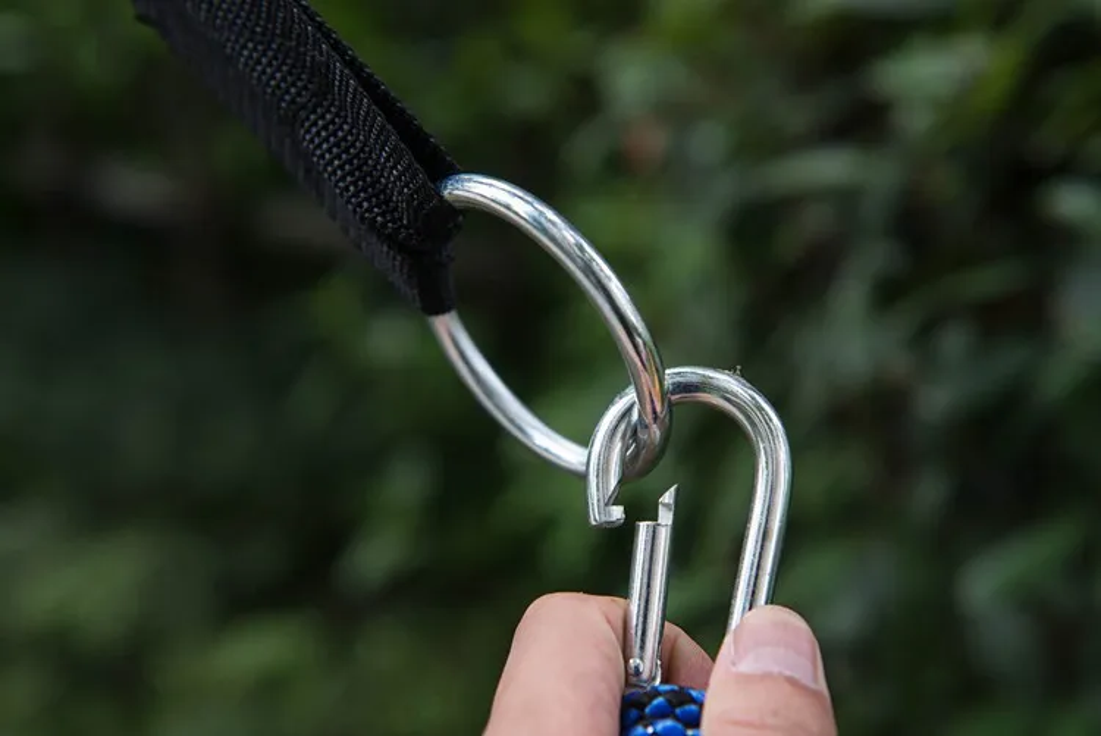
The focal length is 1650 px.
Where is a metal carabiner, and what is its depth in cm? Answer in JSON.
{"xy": [659, 532], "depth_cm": 28.8}
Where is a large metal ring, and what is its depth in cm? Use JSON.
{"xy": [607, 306], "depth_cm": 27.6}
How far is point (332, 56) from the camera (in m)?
0.310
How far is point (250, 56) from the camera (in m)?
0.316
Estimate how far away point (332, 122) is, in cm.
31.1
